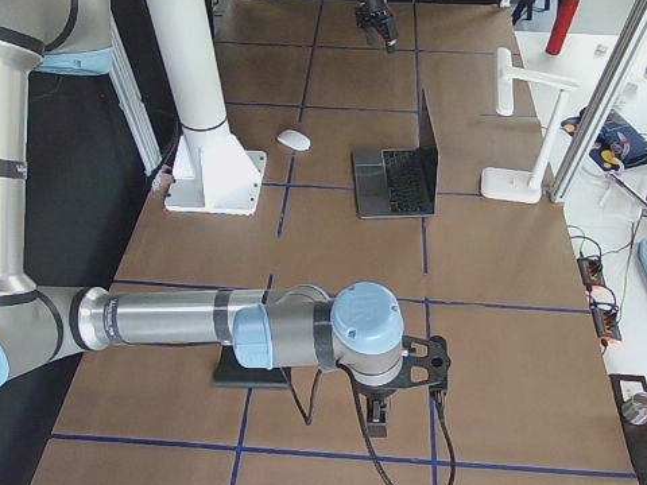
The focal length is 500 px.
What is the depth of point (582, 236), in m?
1.481
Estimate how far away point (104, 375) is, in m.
1.122
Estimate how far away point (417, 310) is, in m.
1.226
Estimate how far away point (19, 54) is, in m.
0.548
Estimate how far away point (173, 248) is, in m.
1.342
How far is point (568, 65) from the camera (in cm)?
207.5
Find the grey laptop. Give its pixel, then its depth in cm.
(403, 181), 149.5 cm
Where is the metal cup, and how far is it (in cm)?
(642, 407), 109.2 cm
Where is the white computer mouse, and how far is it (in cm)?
(297, 140), 157.0 cm
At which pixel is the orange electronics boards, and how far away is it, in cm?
(605, 317), 128.8 cm
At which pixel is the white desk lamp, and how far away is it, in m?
(496, 185), 1.454 m
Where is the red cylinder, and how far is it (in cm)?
(565, 15), 200.6 cm
